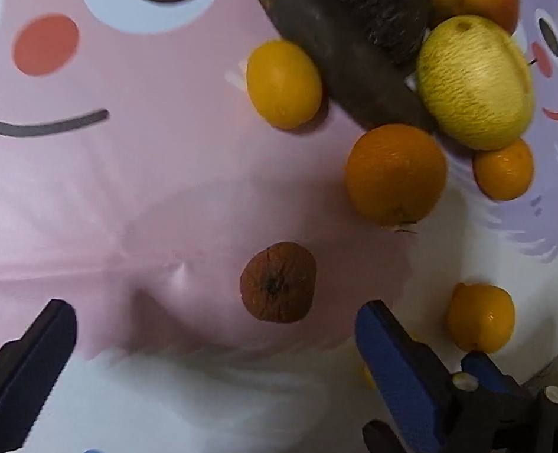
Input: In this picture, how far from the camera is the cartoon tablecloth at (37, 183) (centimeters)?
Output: 12.8 centimeters
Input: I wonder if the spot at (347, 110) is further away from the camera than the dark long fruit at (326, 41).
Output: yes
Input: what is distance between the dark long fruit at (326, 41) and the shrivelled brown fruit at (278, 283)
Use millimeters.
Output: 97 millimeters
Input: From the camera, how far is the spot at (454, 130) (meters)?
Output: 0.154 meters
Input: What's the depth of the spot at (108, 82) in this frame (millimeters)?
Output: 137 millimeters
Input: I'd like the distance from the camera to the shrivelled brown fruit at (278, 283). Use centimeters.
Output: 13.7 centimeters
